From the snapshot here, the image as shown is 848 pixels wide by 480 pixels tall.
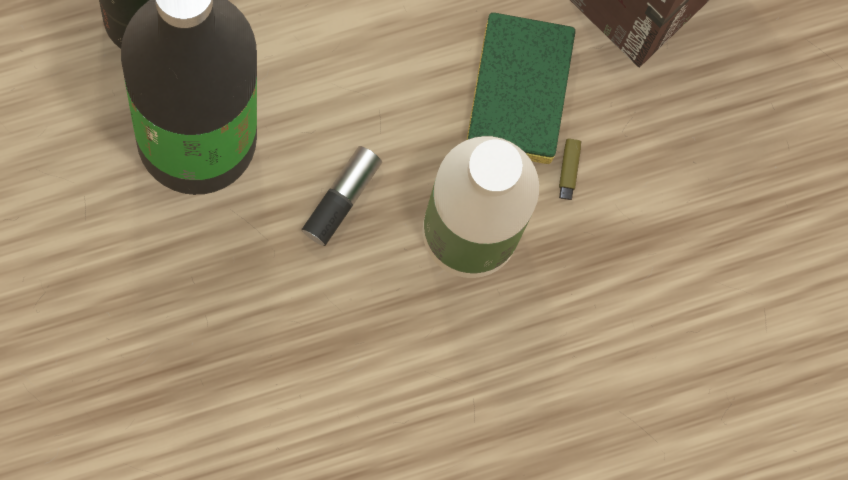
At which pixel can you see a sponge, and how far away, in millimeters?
(522,83), 1604 millimeters

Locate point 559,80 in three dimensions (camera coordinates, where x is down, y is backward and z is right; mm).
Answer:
(-100, -1606, 85)

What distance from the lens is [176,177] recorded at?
1.562 metres

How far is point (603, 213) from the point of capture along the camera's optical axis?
63.58 inches

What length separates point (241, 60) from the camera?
4.629ft

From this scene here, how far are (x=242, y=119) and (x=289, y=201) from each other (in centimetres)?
13.6

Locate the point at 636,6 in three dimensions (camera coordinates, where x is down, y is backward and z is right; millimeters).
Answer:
(-142, -1554, 129)

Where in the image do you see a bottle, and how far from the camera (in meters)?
[192,92], 1.400 meters

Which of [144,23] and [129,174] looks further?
[129,174]

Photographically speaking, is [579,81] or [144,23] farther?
[579,81]

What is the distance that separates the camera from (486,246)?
1.507 meters

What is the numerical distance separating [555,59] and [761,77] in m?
0.138

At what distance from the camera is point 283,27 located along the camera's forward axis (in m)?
1.627

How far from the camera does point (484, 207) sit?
4.798 feet

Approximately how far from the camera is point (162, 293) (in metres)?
1.586

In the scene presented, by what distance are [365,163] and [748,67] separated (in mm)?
258

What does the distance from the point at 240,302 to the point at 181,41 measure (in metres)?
0.277

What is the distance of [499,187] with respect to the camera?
4.710ft

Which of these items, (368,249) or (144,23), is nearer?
(144,23)
